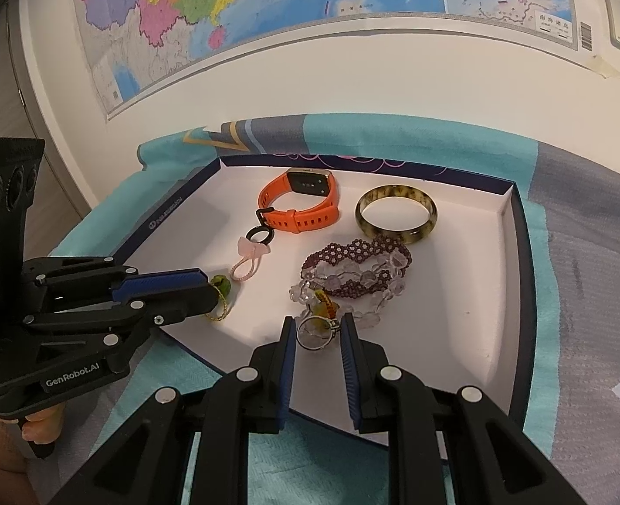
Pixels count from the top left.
**Give an estimate of the distance between the point at x=311, y=372 and the point at x=293, y=425. Answer in centimetres. Leave out the unit.**
3.0

**What's the camera depth reading for the point at x=542, y=297? Answer in centimetres. Leave out the unit.**
11.7

**For this image, determine the depth of the point at x=137, y=279. Answer in centimetres. Leave out the unit.**
12.8

**Is the point at x=411, y=46 farther from the camera than the point at x=293, y=425, or is it the other way around?**
point at x=411, y=46

**From the viewpoint of this shot, is the point at x=366, y=166 under 11 cm away?**
nope

**what depth is the point at x=509, y=362 at
Answer in centimetres. Leave out the unit.**
9.3

